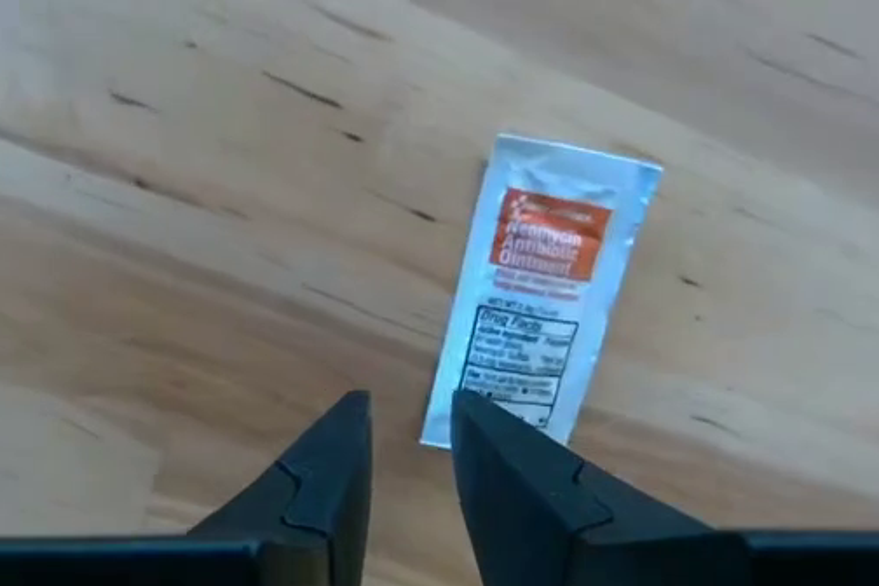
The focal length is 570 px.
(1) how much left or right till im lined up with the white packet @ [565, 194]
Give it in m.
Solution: right: 0.028 m
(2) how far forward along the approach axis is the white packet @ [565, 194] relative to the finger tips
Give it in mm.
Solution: approx. 14 mm
